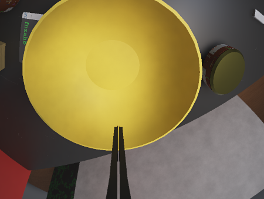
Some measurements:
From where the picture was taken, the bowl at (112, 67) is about 7.6 inches away.
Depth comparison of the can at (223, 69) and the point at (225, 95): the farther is the point at (225, 95).
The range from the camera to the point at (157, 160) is 22.8 inches.
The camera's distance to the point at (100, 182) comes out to 24.0 inches.
